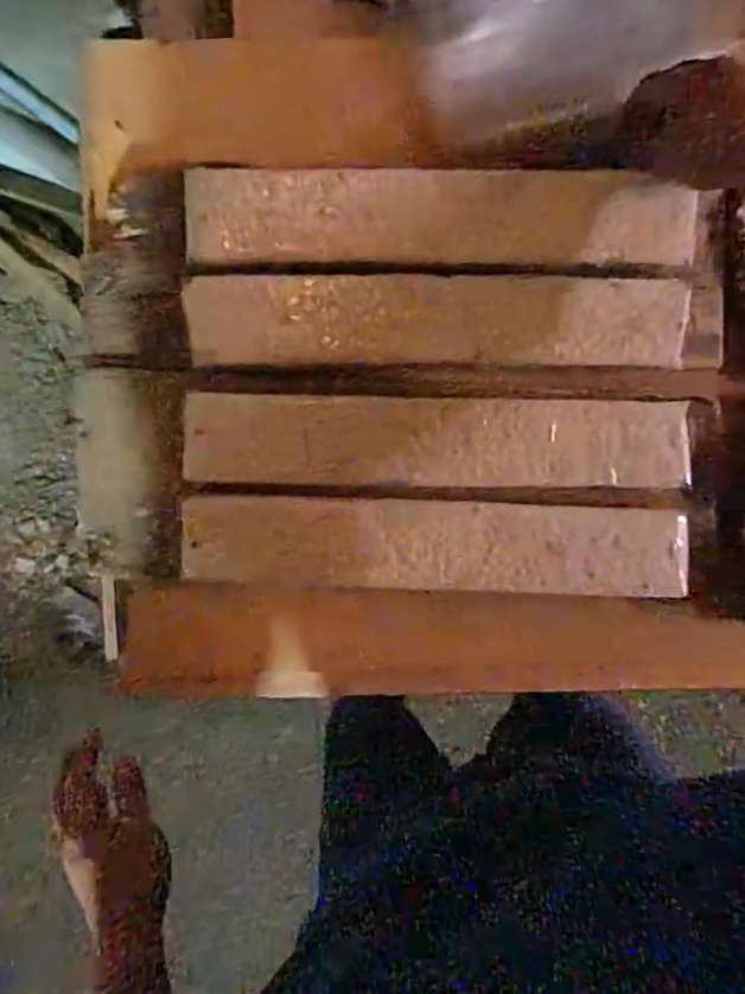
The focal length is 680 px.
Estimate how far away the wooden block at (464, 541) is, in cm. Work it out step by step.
Edge pixels: (181, 538), (689, 553)
True size ≈ 39.1 cm
Apparent size = sqrt((689 - 181)^2 + (553 - 538)^2) = 508 px
Depth = focal length * true size / apparent size = 680 * 39.1 / 508 = 52.3 cm
